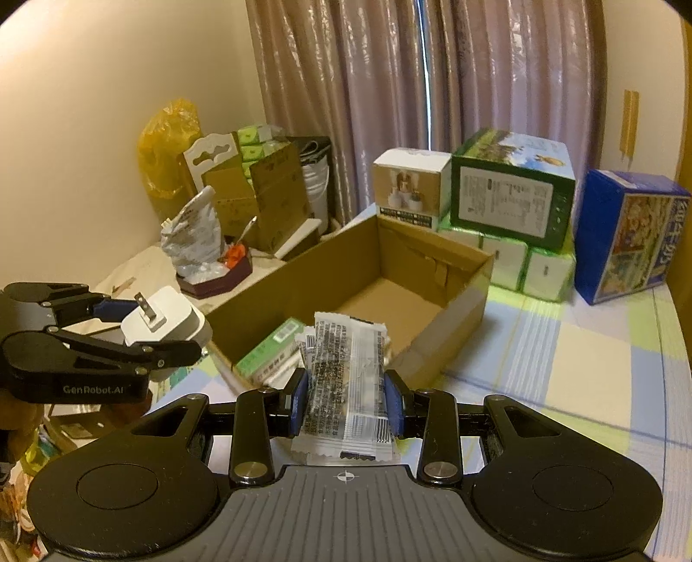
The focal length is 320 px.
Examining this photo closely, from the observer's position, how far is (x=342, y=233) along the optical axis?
483 mm

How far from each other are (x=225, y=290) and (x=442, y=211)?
81.4 centimetres

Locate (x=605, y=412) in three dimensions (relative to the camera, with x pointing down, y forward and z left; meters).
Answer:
(0.156, 0.314, -0.356)

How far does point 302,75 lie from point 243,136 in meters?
0.563

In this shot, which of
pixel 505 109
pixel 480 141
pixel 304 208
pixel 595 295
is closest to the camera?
pixel 595 295

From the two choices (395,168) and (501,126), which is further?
(501,126)

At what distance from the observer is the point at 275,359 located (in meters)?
0.408

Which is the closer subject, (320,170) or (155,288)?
(155,288)

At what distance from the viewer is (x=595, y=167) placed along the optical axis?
3.379 ft

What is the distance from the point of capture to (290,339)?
427 millimetres

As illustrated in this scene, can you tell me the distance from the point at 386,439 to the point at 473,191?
1.501 ft

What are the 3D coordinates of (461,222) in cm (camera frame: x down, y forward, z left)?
(-12.9, 51.5, -19.7)

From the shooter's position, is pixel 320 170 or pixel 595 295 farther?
pixel 320 170

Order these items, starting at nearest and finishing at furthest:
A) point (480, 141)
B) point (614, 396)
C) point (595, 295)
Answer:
point (614, 396), point (595, 295), point (480, 141)

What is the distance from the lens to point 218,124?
1.611 metres

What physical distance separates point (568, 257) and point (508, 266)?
0.111 metres

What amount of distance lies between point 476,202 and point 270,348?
0.387 metres

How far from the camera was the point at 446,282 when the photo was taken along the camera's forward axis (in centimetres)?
47.9

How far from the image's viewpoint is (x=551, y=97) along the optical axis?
38.59 inches

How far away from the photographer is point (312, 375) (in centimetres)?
13.4

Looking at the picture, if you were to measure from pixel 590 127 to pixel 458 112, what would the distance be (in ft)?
2.043

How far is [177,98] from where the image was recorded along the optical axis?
1315 millimetres

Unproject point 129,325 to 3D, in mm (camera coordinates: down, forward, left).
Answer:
(20, 200, 159)
